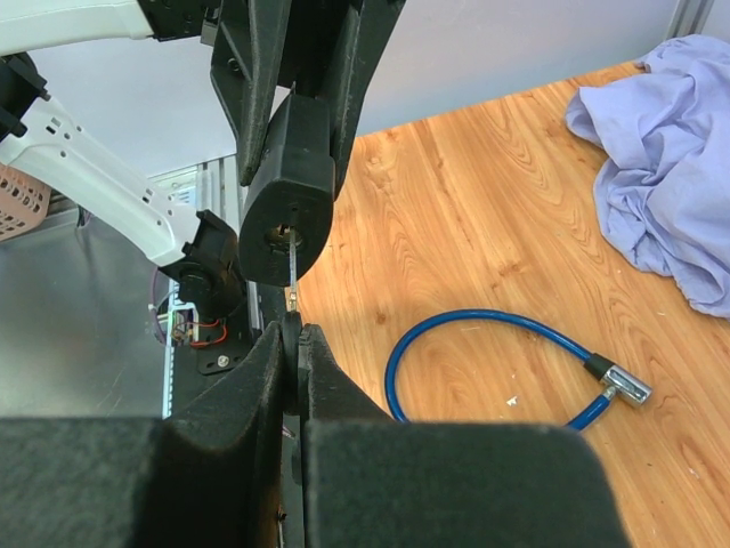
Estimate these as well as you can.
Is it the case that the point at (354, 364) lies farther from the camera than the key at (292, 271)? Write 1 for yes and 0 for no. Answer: 1
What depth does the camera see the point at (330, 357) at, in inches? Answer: Its depth is about 4.5 in.
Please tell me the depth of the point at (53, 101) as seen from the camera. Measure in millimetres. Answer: Looks like 412 mm.
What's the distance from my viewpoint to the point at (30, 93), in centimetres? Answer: 39.2 cm or so.
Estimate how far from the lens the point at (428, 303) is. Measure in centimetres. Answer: Estimated at 61.1 cm.
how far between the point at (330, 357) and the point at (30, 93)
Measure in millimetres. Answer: Somewhere around 431 mm.
